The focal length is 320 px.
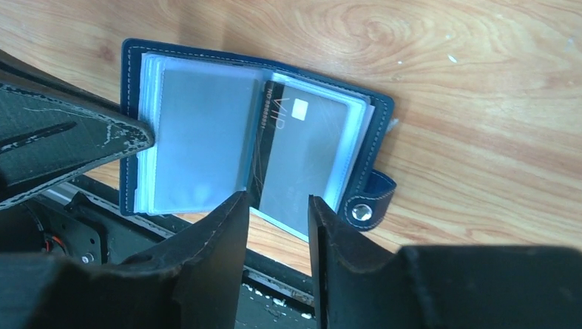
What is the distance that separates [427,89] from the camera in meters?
0.164

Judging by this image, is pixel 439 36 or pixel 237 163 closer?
pixel 439 36

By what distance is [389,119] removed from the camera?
170mm

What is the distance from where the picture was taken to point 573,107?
144 mm

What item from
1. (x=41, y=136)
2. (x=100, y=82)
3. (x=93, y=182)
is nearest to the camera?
(x=41, y=136)

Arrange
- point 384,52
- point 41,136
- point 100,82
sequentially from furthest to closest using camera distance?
1. point 100,82
2. point 384,52
3. point 41,136

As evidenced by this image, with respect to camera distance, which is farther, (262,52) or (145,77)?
(262,52)

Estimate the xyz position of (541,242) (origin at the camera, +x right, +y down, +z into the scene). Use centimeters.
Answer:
(13.1, 4.1, 16.6)

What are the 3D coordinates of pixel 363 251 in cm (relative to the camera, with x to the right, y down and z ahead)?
(1.8, 2.2, 7.9)

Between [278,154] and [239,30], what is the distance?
0.262 ft

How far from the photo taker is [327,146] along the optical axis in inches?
7.05

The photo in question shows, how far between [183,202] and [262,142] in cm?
6.1

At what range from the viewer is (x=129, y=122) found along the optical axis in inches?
6.11

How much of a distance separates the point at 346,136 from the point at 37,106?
0.477 ft

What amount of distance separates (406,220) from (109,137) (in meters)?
0.169

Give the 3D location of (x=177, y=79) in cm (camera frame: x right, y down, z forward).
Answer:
(-5.8, -4.3, 16.0)

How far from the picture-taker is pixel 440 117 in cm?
16.6

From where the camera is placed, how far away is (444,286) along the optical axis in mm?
31

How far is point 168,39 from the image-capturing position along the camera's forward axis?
0.704 ft

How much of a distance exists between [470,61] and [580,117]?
0.054 m

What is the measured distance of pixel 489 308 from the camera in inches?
1.18

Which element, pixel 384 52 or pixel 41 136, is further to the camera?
pixel 384 52

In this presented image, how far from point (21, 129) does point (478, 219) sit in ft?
0.751
